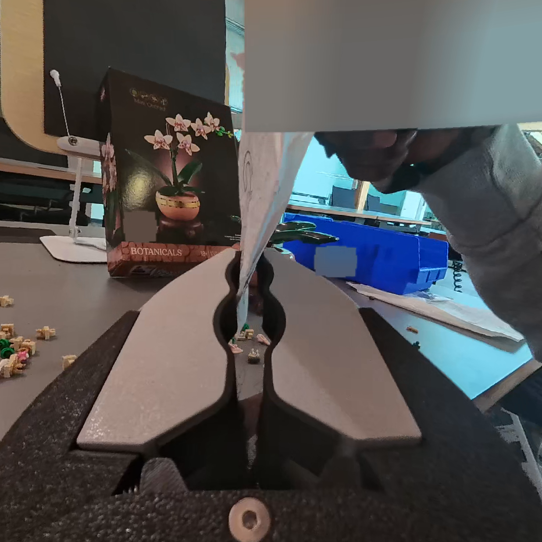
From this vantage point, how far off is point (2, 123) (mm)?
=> 2195 mm or so.
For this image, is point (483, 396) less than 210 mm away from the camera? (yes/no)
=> No
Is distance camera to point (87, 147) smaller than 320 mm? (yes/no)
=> No
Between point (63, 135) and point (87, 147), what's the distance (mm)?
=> Straight line: 33 mm.
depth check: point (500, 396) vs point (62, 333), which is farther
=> Point (500, 396), by depth.
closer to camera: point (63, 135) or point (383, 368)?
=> Point (383, 368) is nearer the lens.
